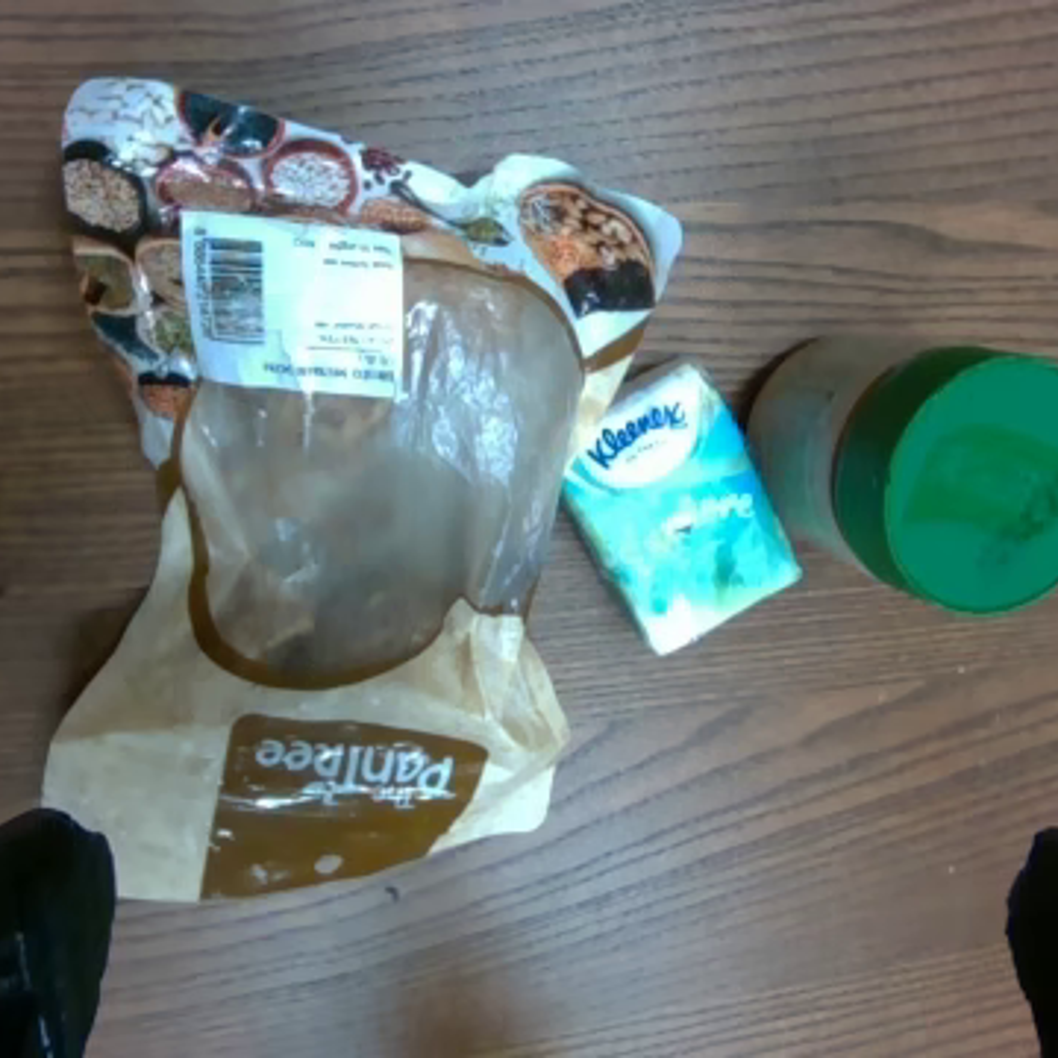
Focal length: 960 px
If you covered the half of the photo that doesn't show the part of the brown snack bag at (368, 318), which half would stay visible, left or right? Return JSON.
=> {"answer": "left"}
To move the brown snack bag at (368, 318) toward the middle of the image, do I slide it right or left? Return JSON.
=> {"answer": "right"}
If the centre marker had to be moved to sit on the green-lidded jar, should the marker go right or left? Return JSON.
=> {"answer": "right"}
If you stood in front of the camera facing into its lens, which hand would be on the side of the green-lidded jar: right or left? Return JSON.
=> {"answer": "left"}
